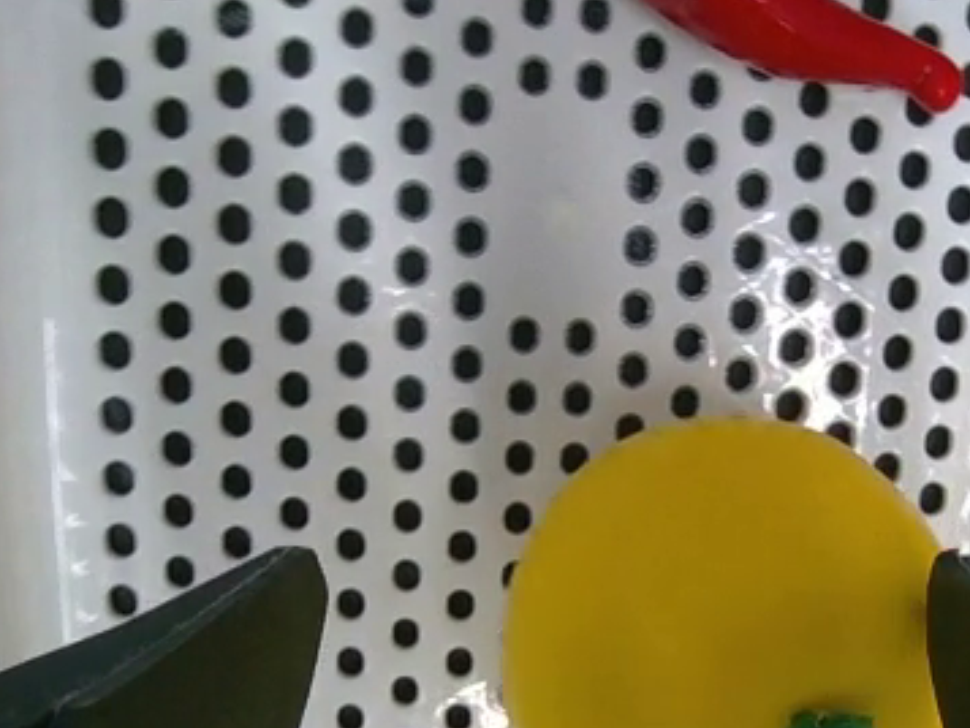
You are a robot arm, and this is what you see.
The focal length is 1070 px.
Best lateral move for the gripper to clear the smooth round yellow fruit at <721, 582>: left.
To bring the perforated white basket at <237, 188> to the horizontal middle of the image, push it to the right.
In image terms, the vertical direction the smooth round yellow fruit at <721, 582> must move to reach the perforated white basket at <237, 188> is up.
